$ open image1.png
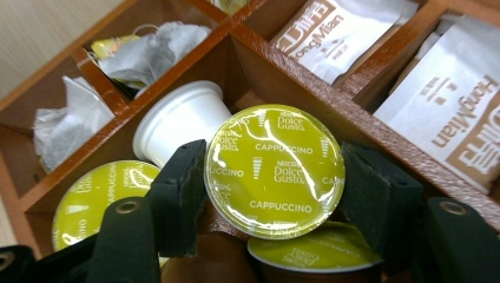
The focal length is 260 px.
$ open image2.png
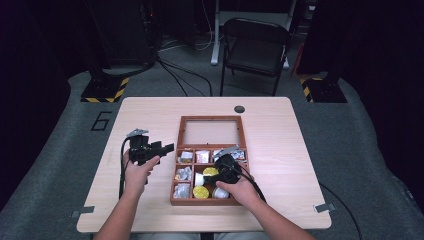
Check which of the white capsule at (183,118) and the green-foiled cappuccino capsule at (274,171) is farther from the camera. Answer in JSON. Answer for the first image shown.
{"estimate": "white capsule"}

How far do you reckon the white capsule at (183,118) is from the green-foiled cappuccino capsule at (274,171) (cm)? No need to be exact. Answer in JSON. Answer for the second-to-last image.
{"estimate_cm": 5}

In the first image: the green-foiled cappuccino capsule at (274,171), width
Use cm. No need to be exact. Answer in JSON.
{"estimate_cm": 5}

